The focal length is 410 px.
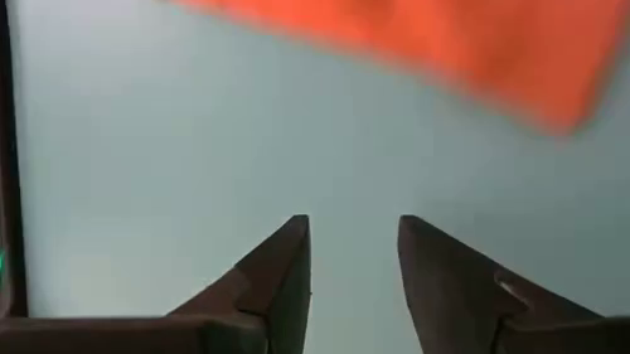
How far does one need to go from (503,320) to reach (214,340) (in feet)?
0.14

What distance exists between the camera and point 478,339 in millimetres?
65

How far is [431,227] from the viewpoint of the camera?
9.8cm

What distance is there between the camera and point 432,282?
82mm

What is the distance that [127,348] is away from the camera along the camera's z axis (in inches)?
1.43

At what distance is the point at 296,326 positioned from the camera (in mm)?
85

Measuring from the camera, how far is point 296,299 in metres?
0.08

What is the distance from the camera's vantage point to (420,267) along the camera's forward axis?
0.09m

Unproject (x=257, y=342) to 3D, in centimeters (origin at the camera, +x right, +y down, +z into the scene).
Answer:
(-0.8, 2.2, 5.4)

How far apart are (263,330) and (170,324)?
0.96 inches

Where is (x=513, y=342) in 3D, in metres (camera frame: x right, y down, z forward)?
(0.027, 0.022, 0.056)

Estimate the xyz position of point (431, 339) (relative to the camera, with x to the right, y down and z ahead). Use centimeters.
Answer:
(2.4, 3.3, 8.4)

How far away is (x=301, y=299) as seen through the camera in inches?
3.61

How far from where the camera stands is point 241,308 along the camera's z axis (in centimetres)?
6.1

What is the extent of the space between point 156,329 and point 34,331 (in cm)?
1.1

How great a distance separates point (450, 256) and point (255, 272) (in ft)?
0.12
